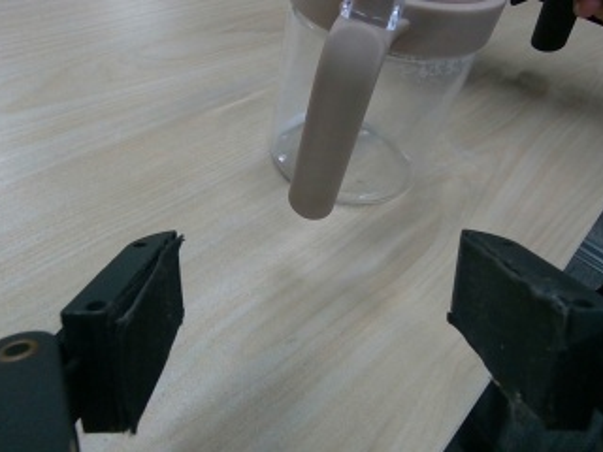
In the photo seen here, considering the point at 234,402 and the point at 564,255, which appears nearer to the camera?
the point at 234,402

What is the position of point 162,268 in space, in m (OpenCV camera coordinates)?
(-0.029, 0.009, 0.085)

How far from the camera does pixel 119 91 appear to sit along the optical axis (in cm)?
23.1

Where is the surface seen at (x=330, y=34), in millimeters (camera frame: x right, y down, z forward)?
(9, -57, 121)

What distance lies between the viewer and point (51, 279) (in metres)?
0.149

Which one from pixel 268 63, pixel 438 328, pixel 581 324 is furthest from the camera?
pixel 268 63

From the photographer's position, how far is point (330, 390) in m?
0.140

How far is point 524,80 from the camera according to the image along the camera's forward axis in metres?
0.324

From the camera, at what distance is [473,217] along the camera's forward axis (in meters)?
0.211

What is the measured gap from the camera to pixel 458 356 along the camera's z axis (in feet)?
0.515

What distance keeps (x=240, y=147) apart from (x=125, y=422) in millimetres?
166

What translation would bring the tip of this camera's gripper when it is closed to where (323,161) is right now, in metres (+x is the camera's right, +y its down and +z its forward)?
(0.002, -0.030, 0.026)

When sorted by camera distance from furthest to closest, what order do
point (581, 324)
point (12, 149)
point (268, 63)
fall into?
point (268, 63) > point (12, 149) > point (581, 324)

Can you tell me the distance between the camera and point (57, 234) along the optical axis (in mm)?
162

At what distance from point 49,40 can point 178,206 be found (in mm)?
168

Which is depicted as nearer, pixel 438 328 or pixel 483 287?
pixel 483 287

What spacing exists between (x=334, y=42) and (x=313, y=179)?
46mm

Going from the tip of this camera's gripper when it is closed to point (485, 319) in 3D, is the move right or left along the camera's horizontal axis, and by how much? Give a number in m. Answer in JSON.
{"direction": "right", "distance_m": 0.033}

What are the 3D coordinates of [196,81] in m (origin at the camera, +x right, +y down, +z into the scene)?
(-0.065, -0.089, 0.251)

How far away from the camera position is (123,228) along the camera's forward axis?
0.555ft

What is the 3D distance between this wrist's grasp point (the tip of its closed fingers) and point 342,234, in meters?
0.075

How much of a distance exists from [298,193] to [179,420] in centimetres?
8.6

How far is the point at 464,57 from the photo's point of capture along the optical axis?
0.487ft

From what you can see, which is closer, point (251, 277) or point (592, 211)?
point (251, 277)

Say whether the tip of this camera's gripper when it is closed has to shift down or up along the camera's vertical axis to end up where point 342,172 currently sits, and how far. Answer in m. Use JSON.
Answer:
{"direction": "up", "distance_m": 0.026}

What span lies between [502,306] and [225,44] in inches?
10.60

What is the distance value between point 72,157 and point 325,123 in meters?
0.131
